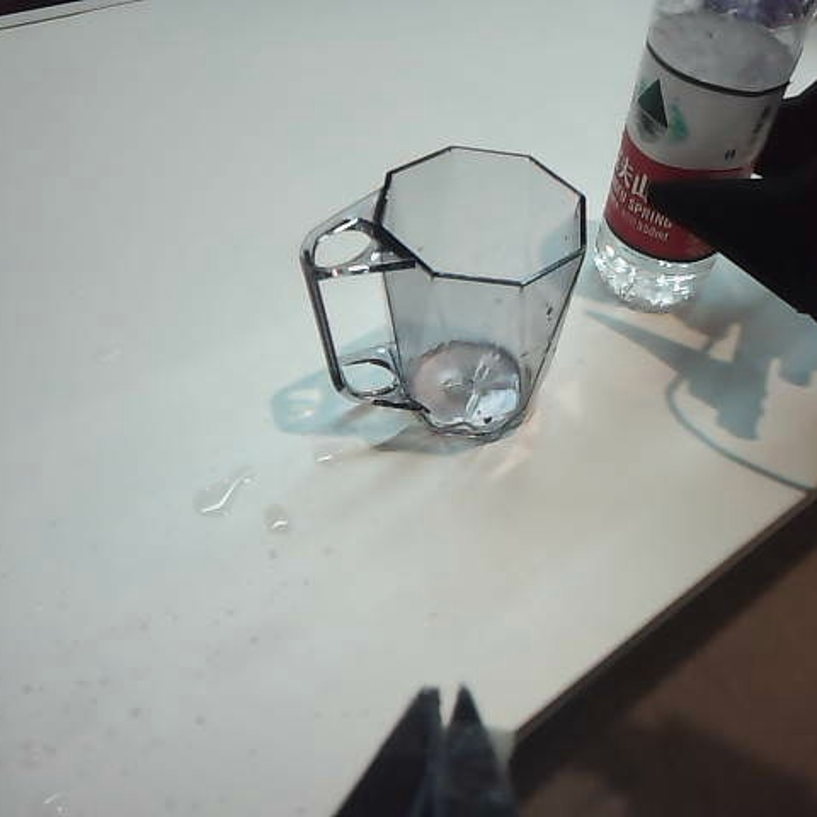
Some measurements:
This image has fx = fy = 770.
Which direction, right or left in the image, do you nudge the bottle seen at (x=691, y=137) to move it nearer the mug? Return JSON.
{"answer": "left"}
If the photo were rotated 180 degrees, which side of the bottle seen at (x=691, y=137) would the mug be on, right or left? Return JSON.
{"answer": "right"}
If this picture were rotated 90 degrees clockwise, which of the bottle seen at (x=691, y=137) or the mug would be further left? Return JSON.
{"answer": "the mug"}
